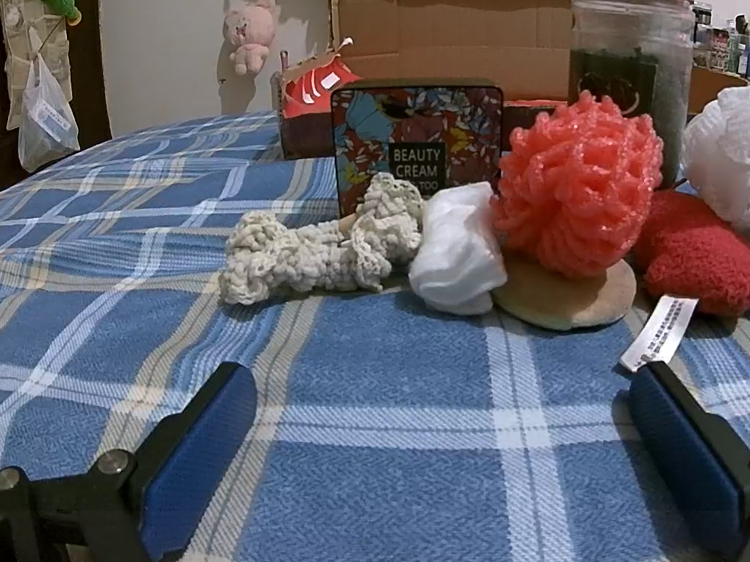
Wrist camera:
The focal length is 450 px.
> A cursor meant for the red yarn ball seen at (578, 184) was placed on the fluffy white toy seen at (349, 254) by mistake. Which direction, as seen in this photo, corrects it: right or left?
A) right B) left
A) right
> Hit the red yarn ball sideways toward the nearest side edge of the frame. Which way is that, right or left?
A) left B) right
B) right
